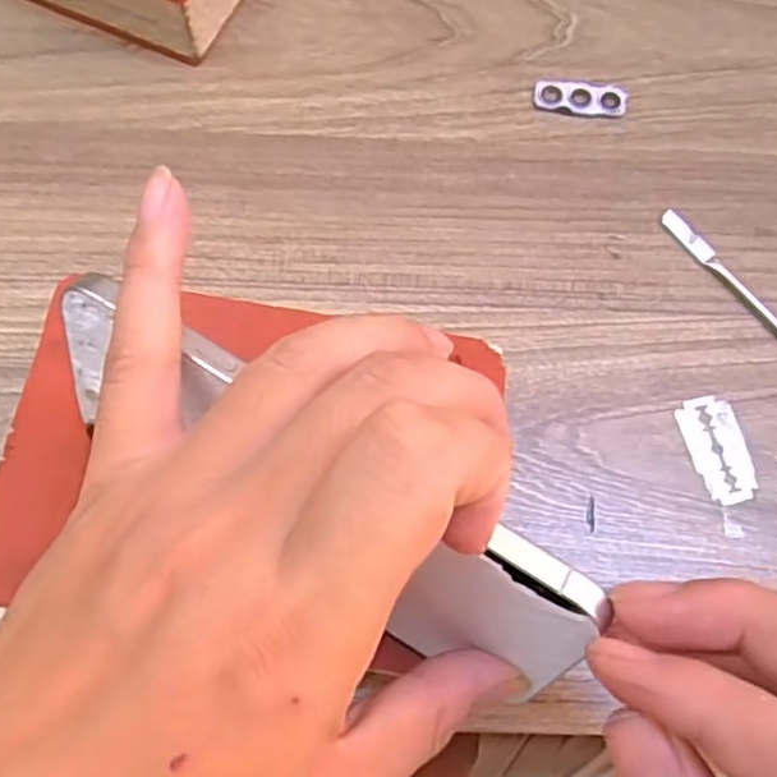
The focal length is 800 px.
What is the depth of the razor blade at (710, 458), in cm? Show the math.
Opposite edges: (697, 398), (739, 503)
Physical size ≈ 4.4 cm
Size in pixels = √((739 - 697)² + (503 - 398)²) = 113 px
Distance from the camera = focal length · physical size / size in pixels = 800 · 4.4 / 113 = 31.2 cm
